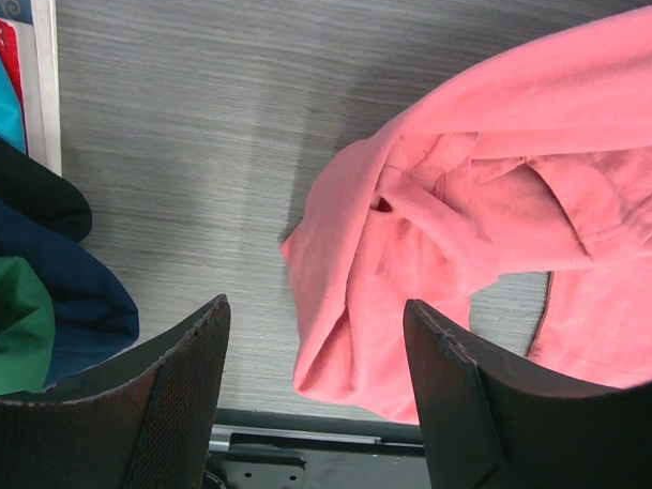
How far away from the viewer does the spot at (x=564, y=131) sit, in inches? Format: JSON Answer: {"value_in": 8.6}
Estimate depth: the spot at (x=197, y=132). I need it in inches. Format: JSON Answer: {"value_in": 10.4}
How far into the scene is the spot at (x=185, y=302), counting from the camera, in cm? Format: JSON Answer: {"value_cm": 31.0}
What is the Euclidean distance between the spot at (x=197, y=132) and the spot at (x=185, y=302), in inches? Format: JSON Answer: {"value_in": 4.9}
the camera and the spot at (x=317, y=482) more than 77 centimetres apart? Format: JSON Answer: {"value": false}
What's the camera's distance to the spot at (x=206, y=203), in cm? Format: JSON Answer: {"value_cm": 28.3}
